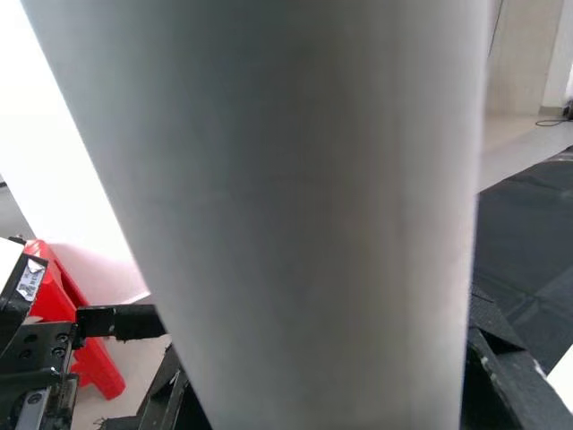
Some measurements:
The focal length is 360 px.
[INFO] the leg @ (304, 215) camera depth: 58 millimeters
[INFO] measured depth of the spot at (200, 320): 66 millimeters
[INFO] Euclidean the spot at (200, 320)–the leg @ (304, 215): 28 millimeters
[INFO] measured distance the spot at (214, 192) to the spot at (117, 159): 18 millimeters
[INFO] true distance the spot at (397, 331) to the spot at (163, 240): 45 millimeters
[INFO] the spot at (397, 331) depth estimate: 66 millimeters
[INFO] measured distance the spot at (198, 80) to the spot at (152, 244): 30 millimeters
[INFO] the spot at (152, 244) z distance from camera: 64 millimeters
